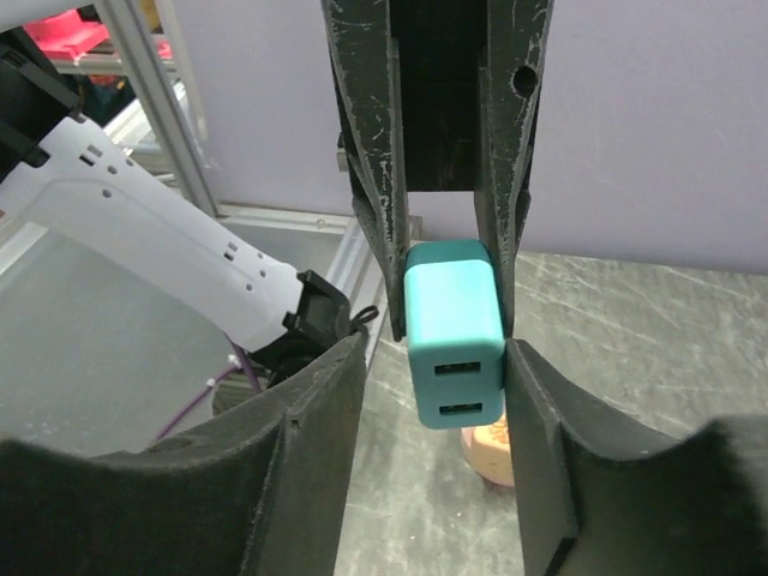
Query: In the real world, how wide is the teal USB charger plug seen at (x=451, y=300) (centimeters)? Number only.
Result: 2.5
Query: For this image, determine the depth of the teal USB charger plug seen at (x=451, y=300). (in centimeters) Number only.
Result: 14.6
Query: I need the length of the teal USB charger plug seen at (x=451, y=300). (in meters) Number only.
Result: 0.056
